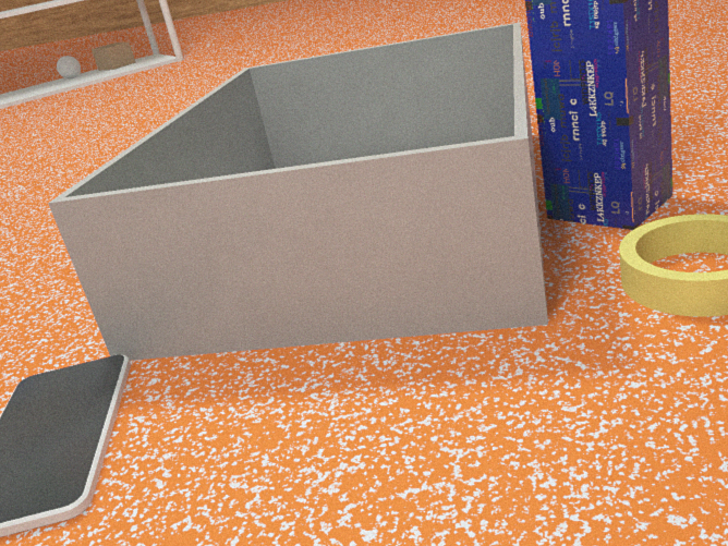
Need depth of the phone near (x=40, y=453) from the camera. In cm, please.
About 43.5cm from the camera.
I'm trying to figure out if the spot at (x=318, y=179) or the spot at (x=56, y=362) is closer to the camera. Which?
The nearer one is the spot at (x=318, y=179).
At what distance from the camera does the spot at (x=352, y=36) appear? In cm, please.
Maybe 175.7cm.
